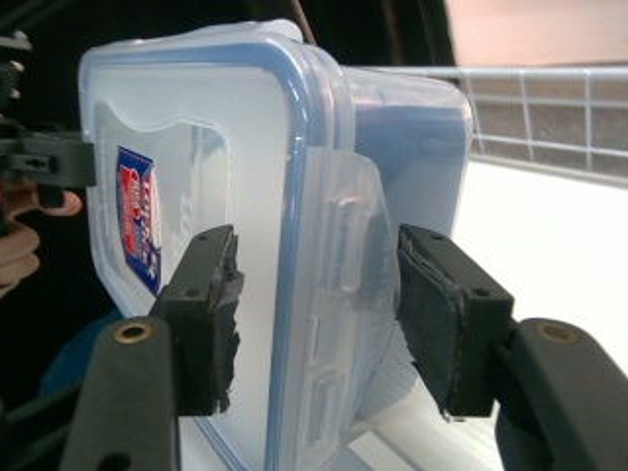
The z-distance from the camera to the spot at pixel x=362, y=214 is 4 in.
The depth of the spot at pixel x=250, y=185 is 4 in.
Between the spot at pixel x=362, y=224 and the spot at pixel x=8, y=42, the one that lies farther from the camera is the spot at pixel x=8, y=42.
